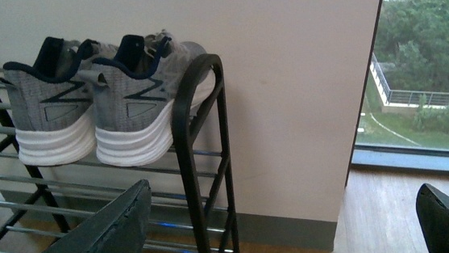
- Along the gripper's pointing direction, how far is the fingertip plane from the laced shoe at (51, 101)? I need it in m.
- 0.231 m.
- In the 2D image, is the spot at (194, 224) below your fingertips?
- Yes.
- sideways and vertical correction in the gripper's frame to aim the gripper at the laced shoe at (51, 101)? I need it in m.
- Left: 0.232 m, then down: 0.086 m.
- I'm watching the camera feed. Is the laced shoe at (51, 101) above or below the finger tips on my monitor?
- Above.
